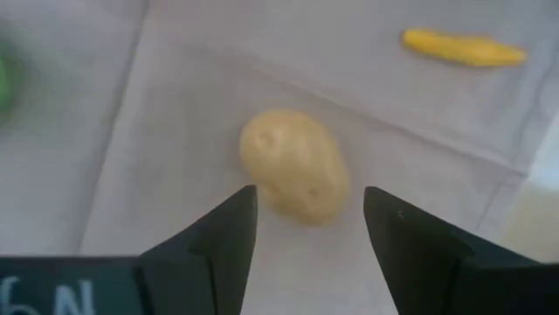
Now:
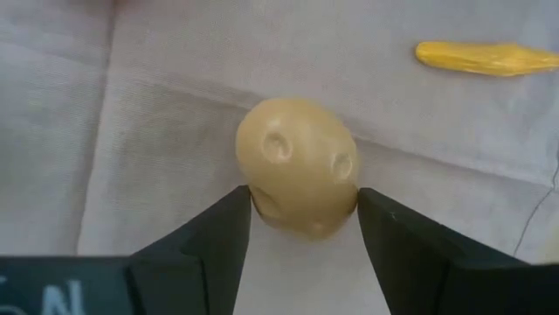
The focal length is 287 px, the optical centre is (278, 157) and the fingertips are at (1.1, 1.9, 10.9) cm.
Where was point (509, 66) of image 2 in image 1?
[483, 56]
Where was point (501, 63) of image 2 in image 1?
[476, 53]
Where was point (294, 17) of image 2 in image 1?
out of view
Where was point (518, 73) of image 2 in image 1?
[490, 64]
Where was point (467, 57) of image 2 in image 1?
[447, 46]
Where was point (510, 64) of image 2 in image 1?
[483, 55]
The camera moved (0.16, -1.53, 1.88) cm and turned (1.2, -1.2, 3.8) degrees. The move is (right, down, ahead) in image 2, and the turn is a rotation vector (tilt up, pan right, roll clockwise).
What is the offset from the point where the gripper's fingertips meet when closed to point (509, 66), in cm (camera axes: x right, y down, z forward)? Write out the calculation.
In image 1: (483, 56)
Lens distortion: small
Corrected for the turn = (483, 56) rotated by (-1.2, 1.2, -3.8) degrees = (484, 48)
Disparity in x = 484 - 509 = -25 px
Pixels from centre = 484 - 278 = 206 px
Depth = (focal length * move right - pixels from centre * move ahead) / disparity = (287 * 0.16 - 206 * 1.88) / (-25) = (45.92 - 387.28) / (-25) = -341.36 / (-25) = 13.7 cm
Right of the camera ≈ 11.2 cm
Down from the camera ≈ -4.4 cm
From the fingertips = (right, down, depth) - fingertips = (11.2, -4.4, 13.7) - (1.1, 1.9, 10.9) = (10.1, -6.3, 2.8) cm
Between the fingers? no
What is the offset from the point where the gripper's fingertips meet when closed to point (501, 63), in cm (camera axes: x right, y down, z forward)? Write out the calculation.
In image 1: (476, 53)
Lens distortion: small
Corrected for the turn = (476, 53) rotated by (-1.2, 1.2, -3.8) degrees = (476, 45)
Disparity in x = 476 - 501 = -25 px
Pixels from centre = 476 - 278 = 198 px
Depth = (focal length * move right - pixels from centre * move ahead) / disparity = (287 * 0.16 - 198 * 1.88) / (-25) = (45.92 - 372.24) / (-25) = -326.32 / (-25) = 13.1 cm
Right of the camera ≈ 10.4 cm
Down from the camera ≈ -4.3 cm
From the fingertips = (right, down, depth) - fingertips = (10.4, -4.3, 13.1) - (1.1, 1.9, 10.9) = (9.3, -6.2, 2.2) cm
Between the fingers? no
